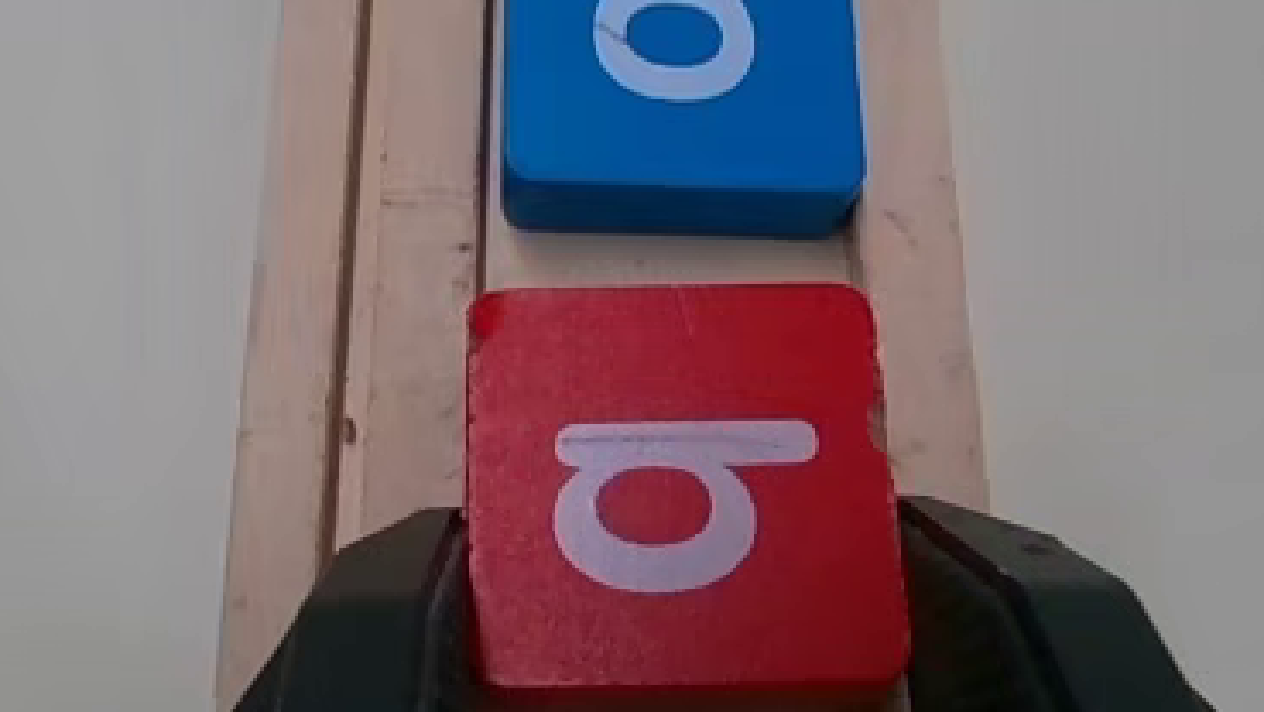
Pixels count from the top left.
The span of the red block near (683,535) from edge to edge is 3.0 cm.
